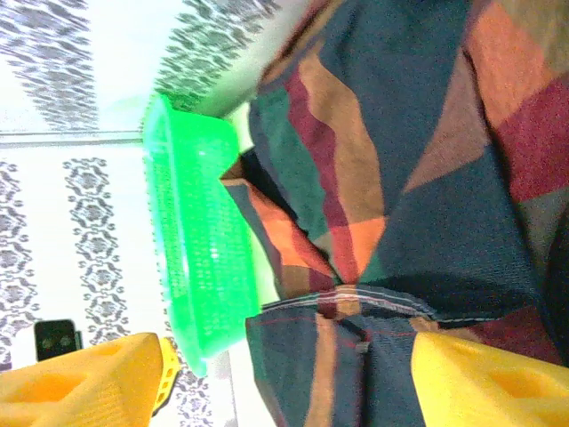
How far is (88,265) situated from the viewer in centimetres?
63.4

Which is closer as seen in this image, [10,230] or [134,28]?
[134,28]

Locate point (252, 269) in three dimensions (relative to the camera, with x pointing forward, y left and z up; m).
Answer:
(0.480, 0.045, -0.071)

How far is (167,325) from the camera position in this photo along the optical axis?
0.70 m

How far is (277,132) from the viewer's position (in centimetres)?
28.1

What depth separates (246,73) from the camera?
1.272ft

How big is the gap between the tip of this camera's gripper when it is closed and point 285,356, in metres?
0.22

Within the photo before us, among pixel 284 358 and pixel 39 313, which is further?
pixel 39 313

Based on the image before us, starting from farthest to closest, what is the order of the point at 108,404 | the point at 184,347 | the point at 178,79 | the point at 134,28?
the point at 184,347 > the point at 178,79 > the point at 134,28 > the point at 108,404

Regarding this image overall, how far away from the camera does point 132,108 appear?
0.50m

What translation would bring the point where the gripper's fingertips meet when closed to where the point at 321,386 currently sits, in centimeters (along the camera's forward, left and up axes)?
(15.5, -2.6, -8.5)

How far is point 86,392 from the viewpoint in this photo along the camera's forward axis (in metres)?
0.06

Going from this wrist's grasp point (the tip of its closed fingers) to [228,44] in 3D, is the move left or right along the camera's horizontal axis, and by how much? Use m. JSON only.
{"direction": "left", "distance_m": 0.052}

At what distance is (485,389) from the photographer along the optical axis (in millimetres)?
63

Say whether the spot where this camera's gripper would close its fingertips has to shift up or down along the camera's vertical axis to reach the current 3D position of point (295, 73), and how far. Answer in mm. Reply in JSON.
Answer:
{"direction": "up", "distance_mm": 137}

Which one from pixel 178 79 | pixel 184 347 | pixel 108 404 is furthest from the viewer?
pixel 184 347

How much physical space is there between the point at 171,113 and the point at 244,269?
219 mm

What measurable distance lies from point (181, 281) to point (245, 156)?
0.39 metres

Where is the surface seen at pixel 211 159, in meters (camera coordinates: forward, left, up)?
(0.448, 0.094, 0.074)

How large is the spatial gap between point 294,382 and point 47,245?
536 mm

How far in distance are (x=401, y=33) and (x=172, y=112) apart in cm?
30.5

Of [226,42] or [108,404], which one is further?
[226,42]

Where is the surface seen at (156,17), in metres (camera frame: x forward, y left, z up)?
(0.262, 0.097, 0.151)

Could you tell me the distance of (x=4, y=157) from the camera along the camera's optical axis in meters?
0.57

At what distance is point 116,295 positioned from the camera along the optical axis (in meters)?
0.66

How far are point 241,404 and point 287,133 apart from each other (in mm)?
568

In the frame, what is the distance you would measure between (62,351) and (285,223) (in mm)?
243
